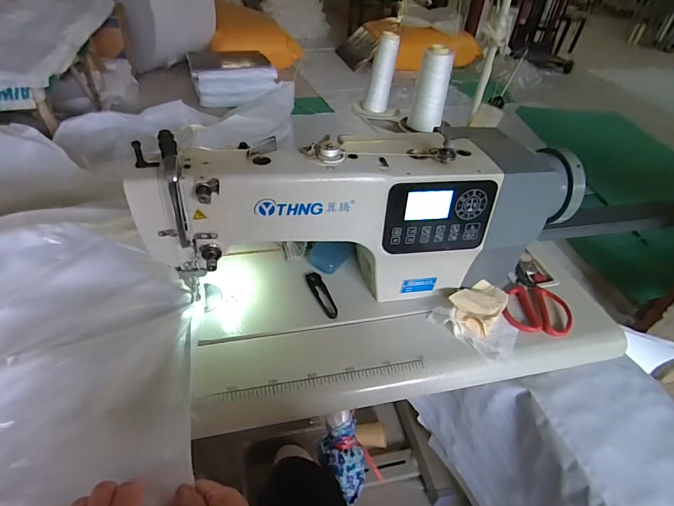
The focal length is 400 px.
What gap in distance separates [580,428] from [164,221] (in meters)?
0.769

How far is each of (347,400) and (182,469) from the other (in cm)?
20.7

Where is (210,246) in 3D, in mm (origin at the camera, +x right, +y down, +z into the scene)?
(-159, -8, 500)

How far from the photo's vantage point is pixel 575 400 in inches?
29.80

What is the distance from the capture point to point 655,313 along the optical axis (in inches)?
57.53

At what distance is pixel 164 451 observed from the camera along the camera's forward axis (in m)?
0.432

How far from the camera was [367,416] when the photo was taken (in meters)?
1.300

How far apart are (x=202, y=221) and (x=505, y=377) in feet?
1.523

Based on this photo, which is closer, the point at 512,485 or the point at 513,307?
the point at 513,307

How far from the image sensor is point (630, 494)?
633 millimetres

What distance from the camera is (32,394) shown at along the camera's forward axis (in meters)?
0.437

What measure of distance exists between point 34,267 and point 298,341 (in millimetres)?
382

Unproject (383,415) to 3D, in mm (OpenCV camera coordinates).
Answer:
(151, 523, 1282)

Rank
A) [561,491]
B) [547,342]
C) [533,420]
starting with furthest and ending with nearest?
[533,420] → [561,491] → [547,342]

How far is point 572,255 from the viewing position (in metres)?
2.015

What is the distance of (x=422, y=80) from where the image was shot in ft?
2.760

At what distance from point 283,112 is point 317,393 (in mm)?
1737

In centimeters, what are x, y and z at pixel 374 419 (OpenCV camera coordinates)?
(12.2, 54.2, 129.2)

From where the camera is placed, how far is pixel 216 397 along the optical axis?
1.595ft

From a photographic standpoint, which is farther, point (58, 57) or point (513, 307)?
point (58, 57)

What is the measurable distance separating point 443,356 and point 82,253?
54.9 centimetres

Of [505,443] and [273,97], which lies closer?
[505,443]

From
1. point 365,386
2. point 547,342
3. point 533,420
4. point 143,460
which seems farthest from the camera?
point 533,420
